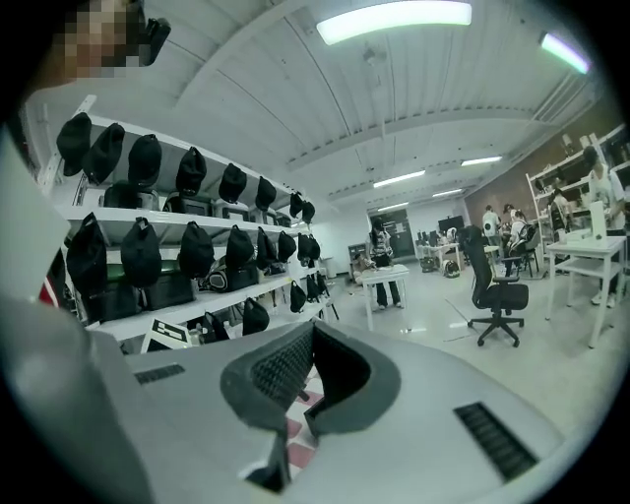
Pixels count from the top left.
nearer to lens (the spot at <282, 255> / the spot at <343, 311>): The spot at <282, 255>
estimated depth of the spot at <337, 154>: 2.1m
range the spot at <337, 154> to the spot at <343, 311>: 2.8m
